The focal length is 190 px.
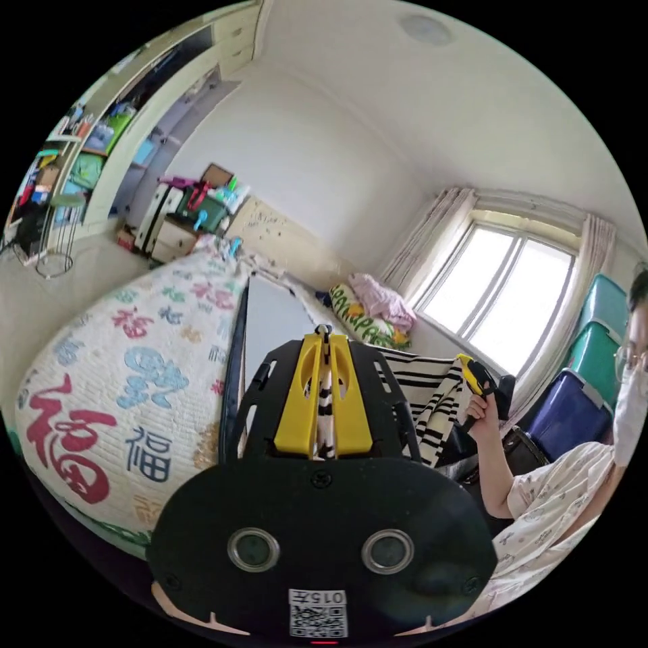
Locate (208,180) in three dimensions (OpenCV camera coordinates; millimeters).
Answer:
(-1323, -1684, 1482)

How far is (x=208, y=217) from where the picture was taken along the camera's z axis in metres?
1.563

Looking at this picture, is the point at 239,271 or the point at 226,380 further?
the point at 239,271

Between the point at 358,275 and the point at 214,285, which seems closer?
the point at 214,285

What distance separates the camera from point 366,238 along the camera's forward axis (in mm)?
2618

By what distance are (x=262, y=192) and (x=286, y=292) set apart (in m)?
1.421

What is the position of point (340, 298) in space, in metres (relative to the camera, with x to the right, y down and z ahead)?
(0.173, -0.382, 2.240)

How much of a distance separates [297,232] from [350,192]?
947mm

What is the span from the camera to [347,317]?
6.574ft

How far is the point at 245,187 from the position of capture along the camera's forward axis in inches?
68.24

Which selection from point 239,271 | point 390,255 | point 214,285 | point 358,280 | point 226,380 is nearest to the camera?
point 226,380

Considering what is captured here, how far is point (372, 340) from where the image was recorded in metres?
1.751

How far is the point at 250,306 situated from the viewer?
0.973 metres

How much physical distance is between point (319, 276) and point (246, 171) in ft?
5.623

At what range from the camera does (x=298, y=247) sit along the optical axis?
234.1cm

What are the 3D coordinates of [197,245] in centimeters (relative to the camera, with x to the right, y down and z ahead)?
(-117.3, -77.0, 138.9)

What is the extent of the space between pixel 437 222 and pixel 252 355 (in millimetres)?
2788

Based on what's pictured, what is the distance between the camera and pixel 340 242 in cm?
254.4

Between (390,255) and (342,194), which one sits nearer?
(342,194)

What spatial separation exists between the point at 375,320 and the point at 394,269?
1.243 metres

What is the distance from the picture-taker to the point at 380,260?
287.1 cm

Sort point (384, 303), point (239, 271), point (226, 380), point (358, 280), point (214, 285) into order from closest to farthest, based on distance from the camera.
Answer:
point (226, 380), point (214, 285), point (239, 271), point (384, 303), point (358, 280)

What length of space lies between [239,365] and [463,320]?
2352mm
